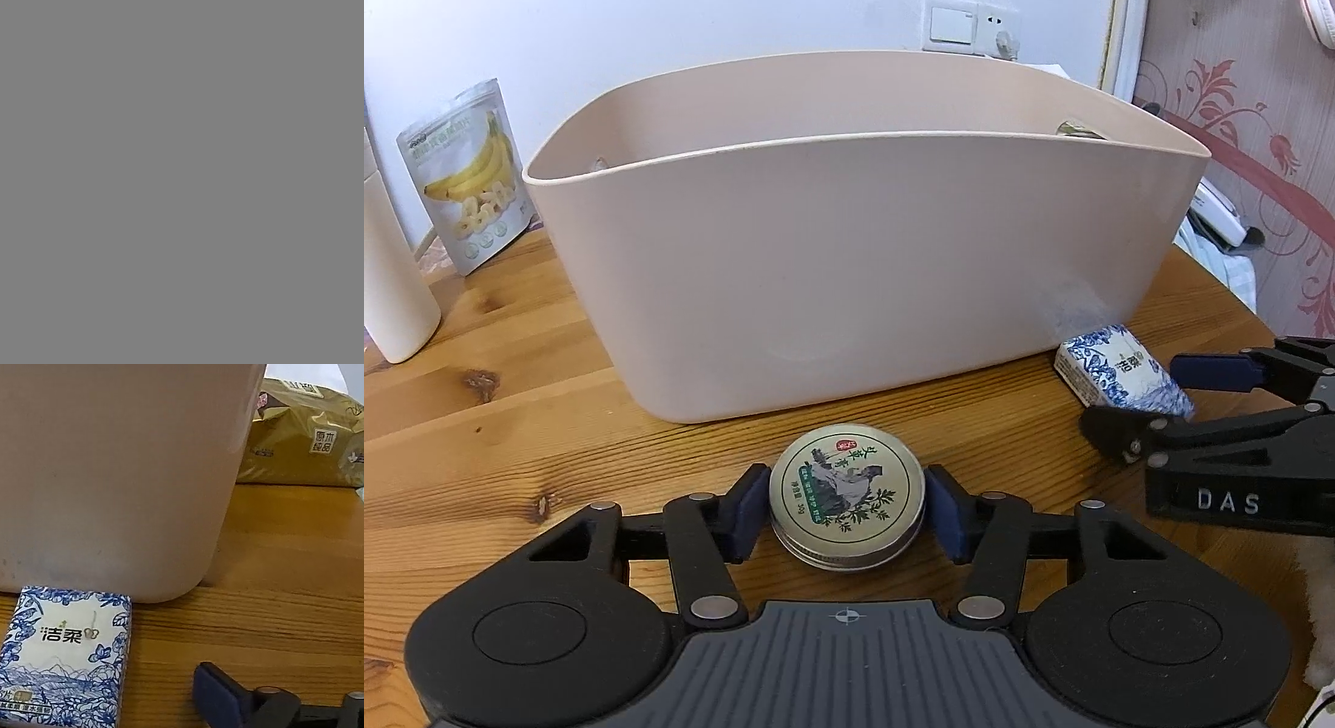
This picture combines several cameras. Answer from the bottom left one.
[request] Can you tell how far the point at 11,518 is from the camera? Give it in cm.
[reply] ~14.2 cm
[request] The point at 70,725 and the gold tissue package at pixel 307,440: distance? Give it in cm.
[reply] ~25.0 cm
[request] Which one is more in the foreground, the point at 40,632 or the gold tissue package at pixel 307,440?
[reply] the point at 40,632
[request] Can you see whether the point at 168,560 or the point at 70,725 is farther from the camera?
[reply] the point at 168,560
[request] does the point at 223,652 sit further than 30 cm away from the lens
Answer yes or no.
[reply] no
